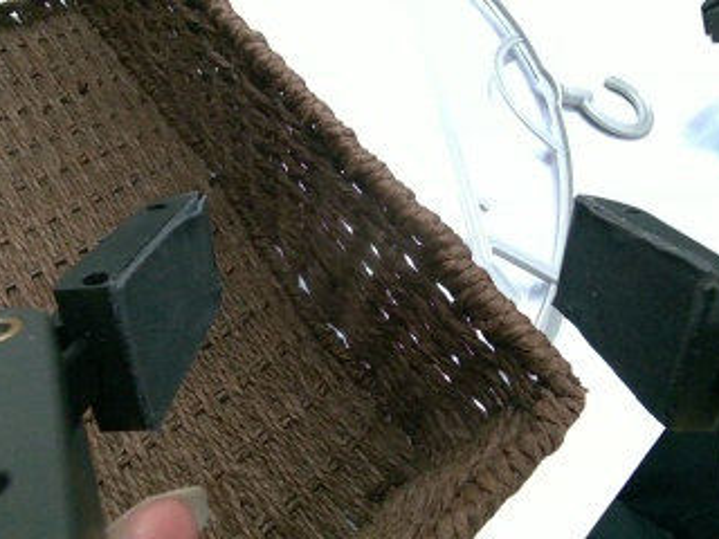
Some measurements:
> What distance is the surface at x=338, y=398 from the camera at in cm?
The surface at x=338, y=398 lies at roughly 22.2 centimeters from the camera.
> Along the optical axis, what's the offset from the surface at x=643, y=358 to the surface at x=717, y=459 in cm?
The surface at x=717, y=459 is farther from the camera than the surface at x=643, y=358 by 24.5 centimeters.
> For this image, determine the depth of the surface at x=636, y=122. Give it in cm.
The surface at x=636, y=122 is at a depth of 36.5 centimeters.
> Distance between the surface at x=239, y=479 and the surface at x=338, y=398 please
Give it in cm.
The surface at x=338, y=398 lies at a distance from the surface at x=239, y=479 of about 5.3 centimeters.
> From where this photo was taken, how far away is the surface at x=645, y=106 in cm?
The surface at x=645, y=106 appears at a camera distance of 37.6 centimeters.
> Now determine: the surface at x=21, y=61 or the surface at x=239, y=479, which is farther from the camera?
Out of the surface at x=21, y=61 and the surface at x=239, y=479, the one further from the camera is the surface at x=21, y=61.
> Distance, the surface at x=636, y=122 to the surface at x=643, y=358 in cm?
The 3D distance between the surface at x=636, y=122 and the surface at x=643, y=358 comes to 34.4 centimeters.
